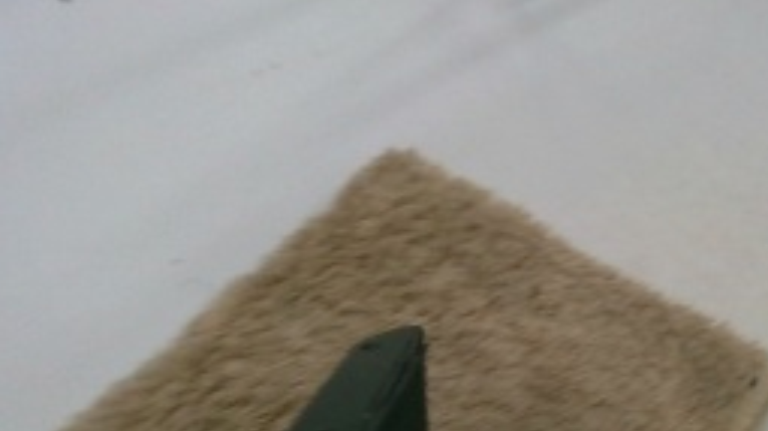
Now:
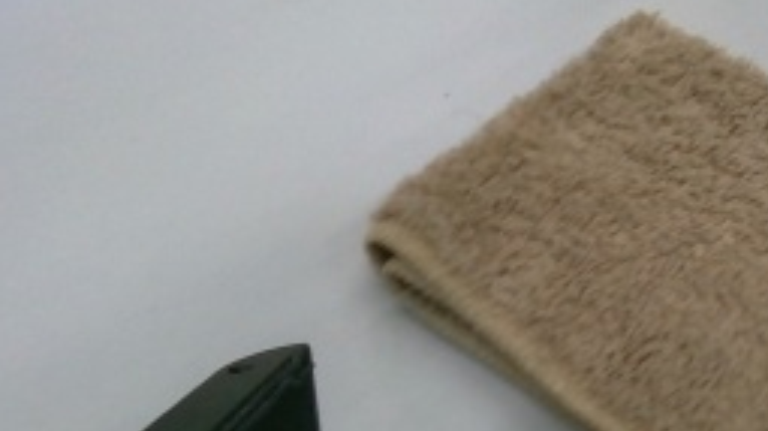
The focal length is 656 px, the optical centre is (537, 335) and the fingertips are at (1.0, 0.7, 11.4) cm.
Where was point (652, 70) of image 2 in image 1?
[398, 229]
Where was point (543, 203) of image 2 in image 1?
out of view
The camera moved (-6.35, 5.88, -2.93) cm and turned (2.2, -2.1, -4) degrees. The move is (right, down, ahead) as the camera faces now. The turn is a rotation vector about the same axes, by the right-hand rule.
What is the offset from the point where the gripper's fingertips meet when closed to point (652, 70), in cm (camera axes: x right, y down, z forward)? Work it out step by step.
In image 1: (398, 229)
Lens distortion: small
Corrected for the turn = (398, 229) rotated by (-2.2, 2.1, 4) degrees = (430, 247)
Shift in x = 430 - 652 = -222 px
Pixels from centre = 430 - 537 = -107 px
Depth = (focal length * move right - pixels from centre * move ahead) / shift = (656 * (-6.35) - (-107) * (-2.93)) / (-222) = (-4165.6 - 313.51) / (-222) = -4479.11 / (-222) = 20.2 cm
Right of the camera = (x - centre x) * depth / focal length = (652 - 537) * 20.2 / 656 = 3.5 cm
Down from the camera = (y - centre y) * depth / focal length = (70 - 335) * 20.2 / 656 = -8.2 cm
From the fingertips = (right, down, depth) - fingertips = (3.5, -8.2, 20.2) - (1.0, 0.7, 11.4) = (2.5, -8.9, 8.8) cm
Would the fingertips close on that exact spot? no
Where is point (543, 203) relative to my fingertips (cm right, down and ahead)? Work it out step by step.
In image 1: out of view, so can't triangulate
Estimated depth: about 17.3 cm
Right of the camera = (x - centre x) * depth / focal length = (543 - 537) * 17.3 / 656 = 0.2 cm
Down from the camera = (y - centre y) * depth / focal length = (203 - 335) * 17.3 / 656 = -3.5 cm
From the fingertips = (right, down, depth) - fingertips = (0.2, -3.5, 17.3) - (1.0, 0.7, 11.4) = (-0.8, -4.2, 5.9) cm
Would the fingertips close on that exact spot? no
